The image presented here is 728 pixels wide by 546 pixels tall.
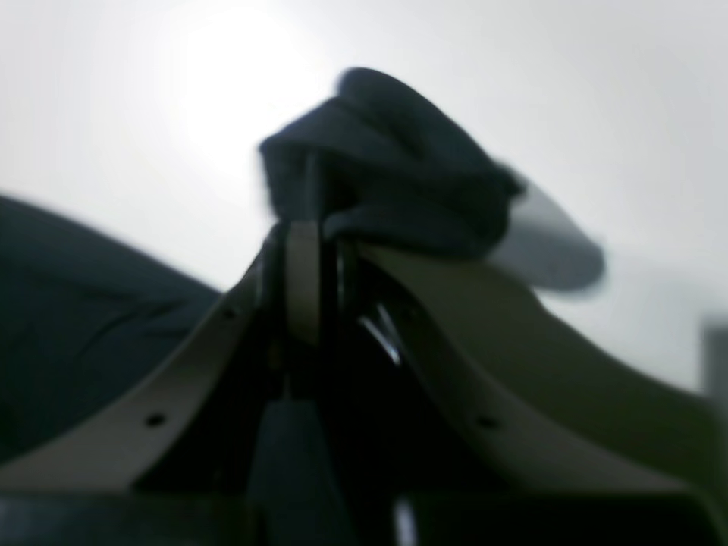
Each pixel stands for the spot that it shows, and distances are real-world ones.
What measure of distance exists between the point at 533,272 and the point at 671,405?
0.202ft

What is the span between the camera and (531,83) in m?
0.176

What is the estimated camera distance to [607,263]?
0.531 feet

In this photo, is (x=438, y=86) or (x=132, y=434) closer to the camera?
(x=132, y=434)

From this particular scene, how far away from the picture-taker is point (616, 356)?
0.158 meters

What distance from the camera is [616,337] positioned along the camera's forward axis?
0.159 m

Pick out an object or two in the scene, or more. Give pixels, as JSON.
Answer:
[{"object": "T-shirt", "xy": [391, 174]}]

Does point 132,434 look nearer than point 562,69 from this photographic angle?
Yes

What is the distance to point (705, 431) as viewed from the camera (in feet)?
0.487

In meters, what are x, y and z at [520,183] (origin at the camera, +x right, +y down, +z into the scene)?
(0.061, -0.035, 0.172)

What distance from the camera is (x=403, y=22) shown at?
199 mm

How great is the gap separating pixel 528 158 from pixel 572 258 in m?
0.043

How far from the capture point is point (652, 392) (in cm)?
15.4

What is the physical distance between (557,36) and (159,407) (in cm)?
19.3

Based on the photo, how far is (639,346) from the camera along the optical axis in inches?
6.17

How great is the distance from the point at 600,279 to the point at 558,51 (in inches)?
3.57

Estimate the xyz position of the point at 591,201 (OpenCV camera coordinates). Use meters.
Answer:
(0.084, -0.027, 0.165)
